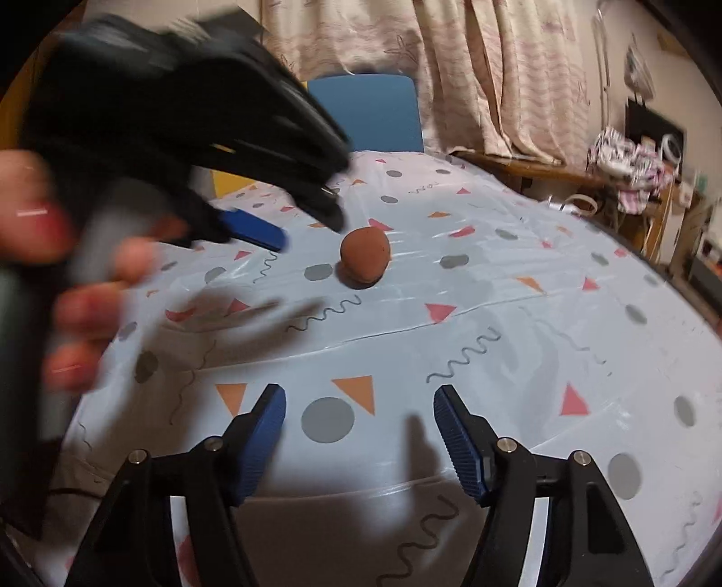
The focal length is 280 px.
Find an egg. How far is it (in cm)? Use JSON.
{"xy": [364, 258], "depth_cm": 24.7}
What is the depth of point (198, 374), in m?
0.185
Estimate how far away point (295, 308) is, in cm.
24.3
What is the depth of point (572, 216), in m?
0.380
